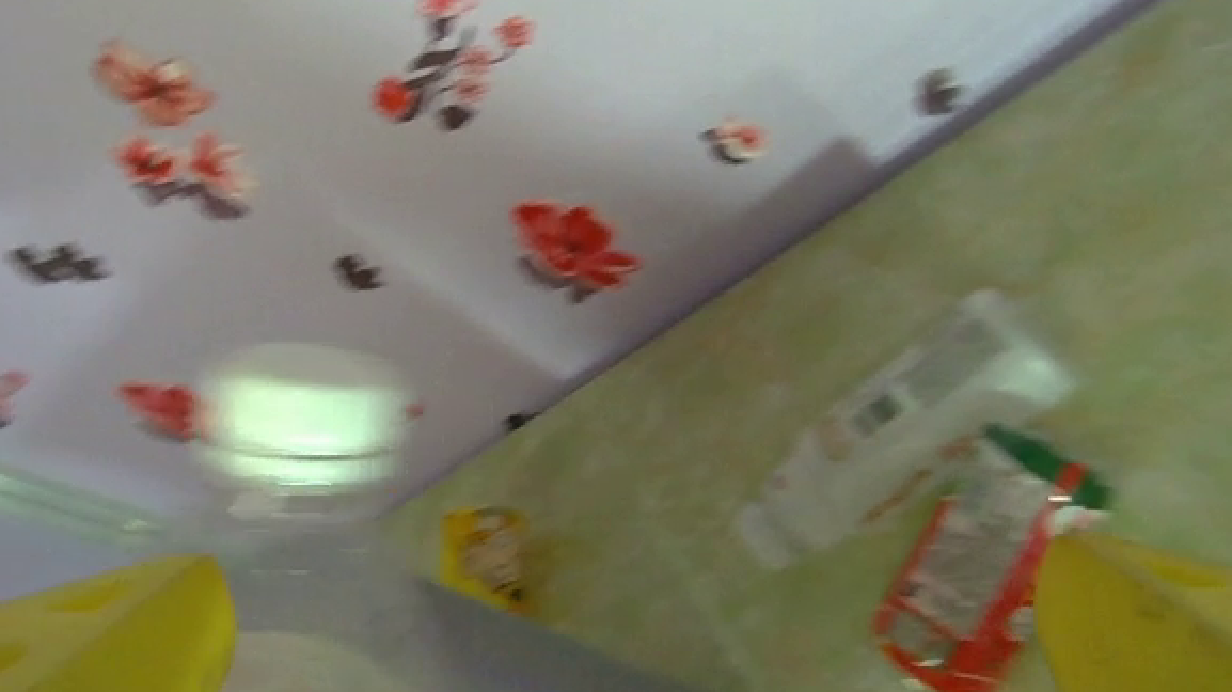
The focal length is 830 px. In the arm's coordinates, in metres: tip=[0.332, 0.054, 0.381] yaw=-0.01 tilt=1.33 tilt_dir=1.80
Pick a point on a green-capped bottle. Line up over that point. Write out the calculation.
Green-capped bottle: at (985, 569)
Going straight down, the gripper lands: below the picture
Error right in the picture ≈ -0.073 m
Error up in the picture ≈ 0.127 m
Picture right, in the arm's axes = (cos(yaw), sin(yaw)) = (cos(-0.01), sin(-0.01)) = (1.000, -0.010)
Picture up, in the arm's axes = (-sin(yaw), cos(yaw)) = (0.010, 1.000)
Move = error right * picture right + error up * picture up = -0.073 * (1.000, -0.010) + 0.127 * (0.010, 1.000) = (-0.072, 0.128) m
Target = tip + move = (0.332, 0.054) + (-0.072, 0.128) = (0.260, 0.182) m
Distance to move = sqrt((-0.072)^2 + 0.128^2) = 0.147 m
Lined up to begin with (within 0.02 m)? 0.147 >= 0.02, so no
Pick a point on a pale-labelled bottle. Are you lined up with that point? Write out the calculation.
Pale-labelled bottle: at (887, 430)
Going straight down, the gripper lands: below the picture
Error right in the picture ≈ -0.096 m
Error up in the picture ≈ 0.209 m
Picture right, in the arm's axes = (cos(yaw), sin(yaw)) = (cos(-0.01), sin(-0.01)) = (1.000, -0.010)
Picture up, in the arm's axes = (-sin(yaw), cos(yaw)) = (0.010, 1.000)
Move = error right * picture right + error up * picture up = -0.096 * (1.000, -0.010) + 0.209 * (0.010, 1.000) = (-0.094, 0.210) m
Target = tip + move = (0.332, 0.054) + (-0.094, 0.210) = (0.238, 0.264) m
Distance to move = sqrt((-0.094)^2 + 0.210^2) = 0.230 m
Lined up (within 0.02 m)? 0.230 >= 0.02, so no
